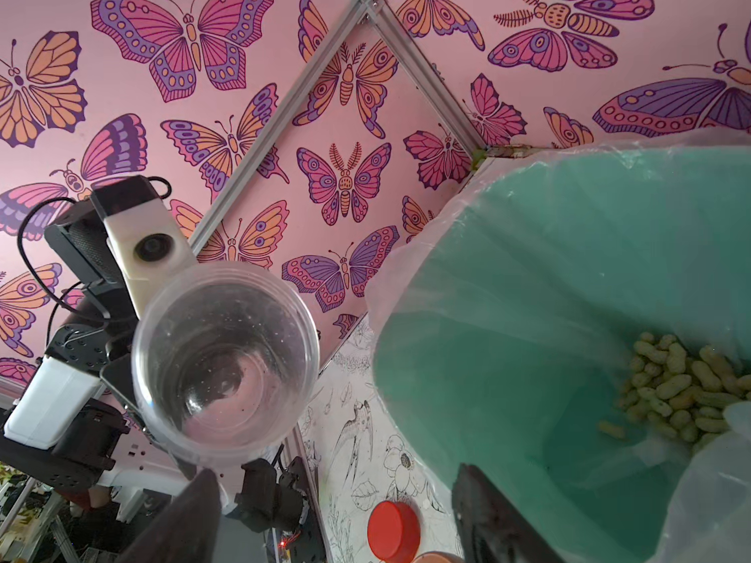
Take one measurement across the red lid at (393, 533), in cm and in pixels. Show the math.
True span ≈ 7.3 cm
Opposite edges: (367, 531), (420, 537)
Span in the image = √((420 − 367)² + (537 − 531)²) = 53 px
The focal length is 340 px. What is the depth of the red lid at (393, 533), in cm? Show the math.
Depth = focal length × true span ÷ span in the image = 340 × 7.3 ÷ 53 = 46.8 cm
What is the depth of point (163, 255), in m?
0.19
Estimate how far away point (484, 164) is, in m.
0.74
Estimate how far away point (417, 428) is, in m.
0.22
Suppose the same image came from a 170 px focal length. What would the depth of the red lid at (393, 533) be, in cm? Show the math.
Depth = focal length × true span ÷ span in the image = 170 × 7.3 ÷ 53 = 23.4 cm
